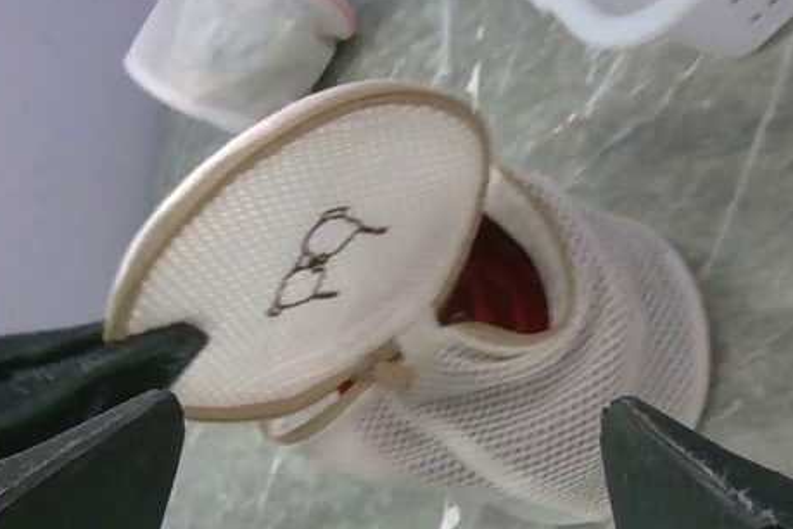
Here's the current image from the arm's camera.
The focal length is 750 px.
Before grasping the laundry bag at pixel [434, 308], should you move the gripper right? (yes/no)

Yes.

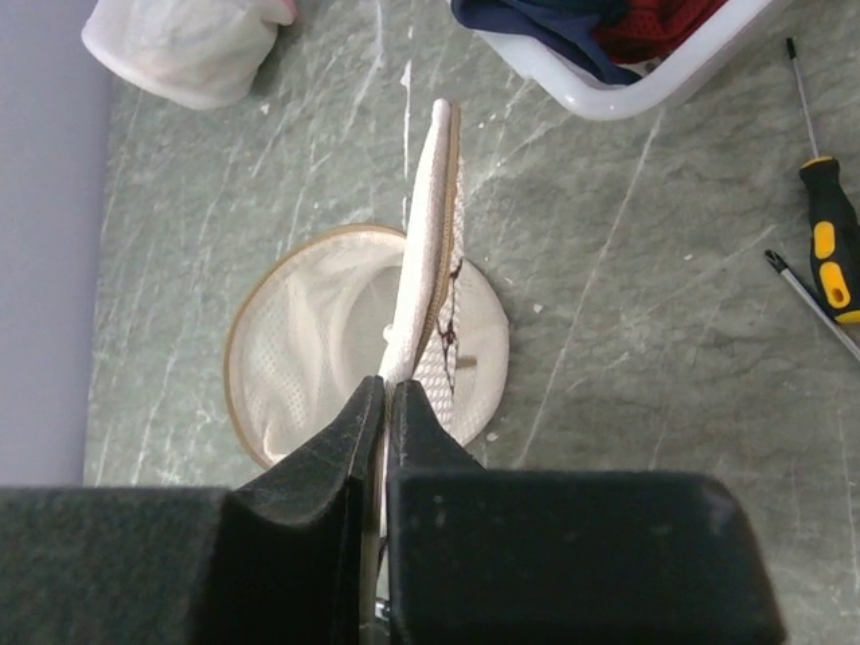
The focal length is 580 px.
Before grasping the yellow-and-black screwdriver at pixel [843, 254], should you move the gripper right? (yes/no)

Yes.

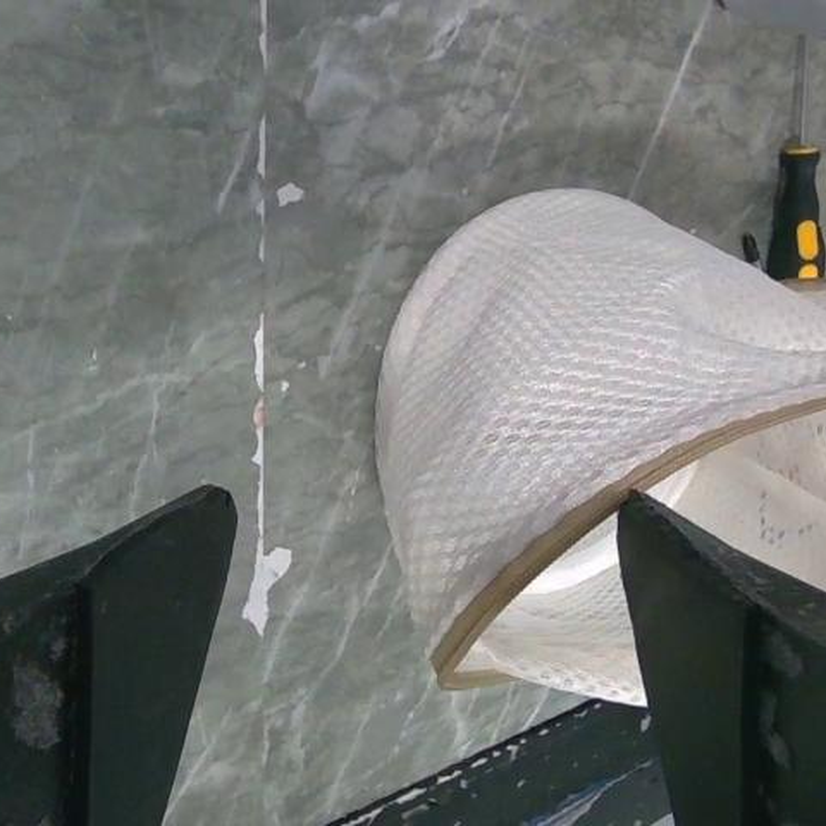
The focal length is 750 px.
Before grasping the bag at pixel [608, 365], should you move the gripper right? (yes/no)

Yes.

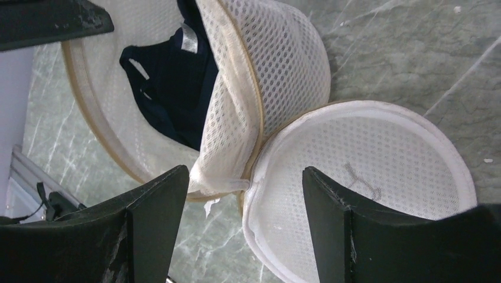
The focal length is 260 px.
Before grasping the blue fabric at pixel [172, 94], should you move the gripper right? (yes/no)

No.

